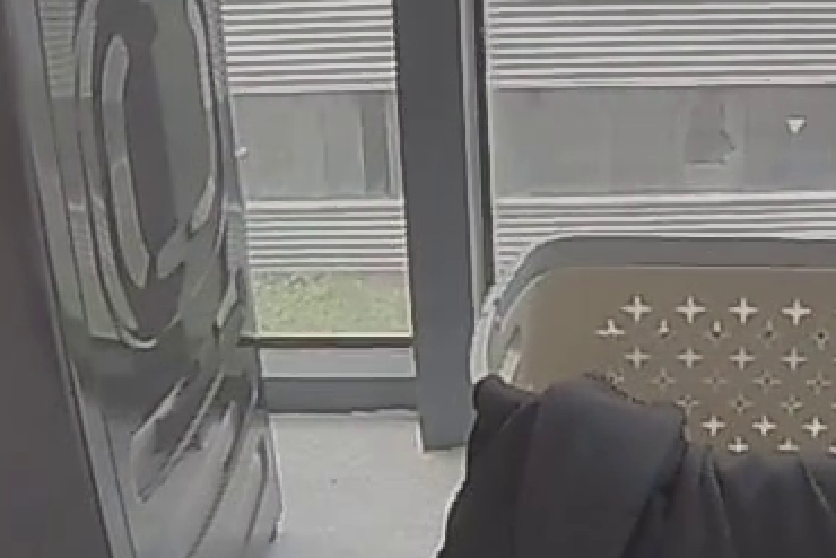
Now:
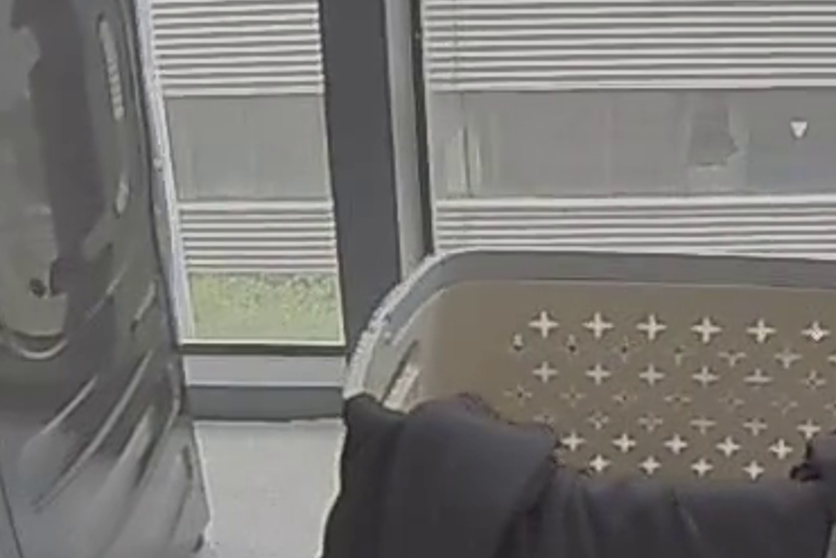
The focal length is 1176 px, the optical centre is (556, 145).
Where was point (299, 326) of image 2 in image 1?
[354, 319]
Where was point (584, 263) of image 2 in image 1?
[676, 248]
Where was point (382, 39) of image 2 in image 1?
[455, 31]
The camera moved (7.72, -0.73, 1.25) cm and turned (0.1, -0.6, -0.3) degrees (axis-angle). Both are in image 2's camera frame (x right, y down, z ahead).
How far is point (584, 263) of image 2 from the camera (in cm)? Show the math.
In image 1: (676, 248)
Lens distortion: small
With the camera's turn undone = (676, 248) rotated by (-0.1, 0.6, 0.3) degrees = (688, 251)
Parallax in x = 688 - 584 = 104 px
Pixels from centre = 688 - 556 = 132 px
Depth = (focal length * move right - pixels from centre * move ahead) / parallax = (1176 * 7.72 - 132 * 1.25) / 104 = (9078.72 - 165) / 104 = 8913.72 / 104 = 85.7 cm
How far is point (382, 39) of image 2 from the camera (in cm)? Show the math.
In image 1: (455, 31)
Lens distortion: small
With the camera's turn undone = (455, 31) rotated by (-0.1, 0.6, 0.3) degrees = (468, 33)
Parallax in x = 468 - 382 = 86 px
Pixels from centre = 468 - 556 = -88 px
Depth = (focal length * move right - pixels from centre * move ahead) / parallax = (1176 * 7.72 - (-88) * 1.25) / 86 = (9078.72 - (-110)) / 86 = 9188.72 / 86 = 106.8 cm
